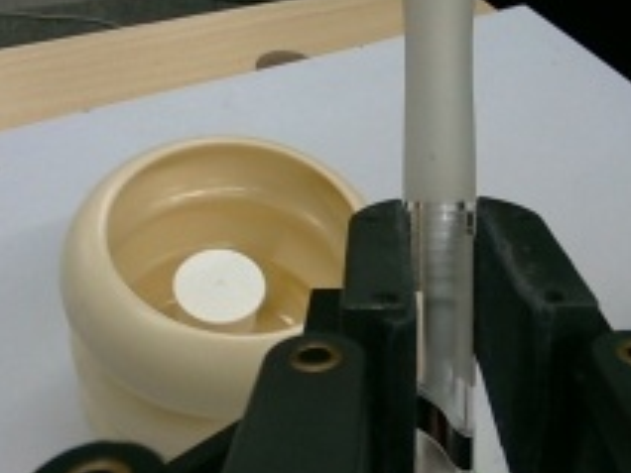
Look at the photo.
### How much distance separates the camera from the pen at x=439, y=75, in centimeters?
About 9.6cm.

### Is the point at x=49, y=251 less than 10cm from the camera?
No.

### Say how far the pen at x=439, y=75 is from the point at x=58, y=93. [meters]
About 0.366m.

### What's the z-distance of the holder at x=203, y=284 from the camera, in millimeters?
About 198mm.

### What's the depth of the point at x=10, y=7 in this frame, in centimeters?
About 156.4cm.

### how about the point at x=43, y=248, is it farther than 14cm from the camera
Yes.

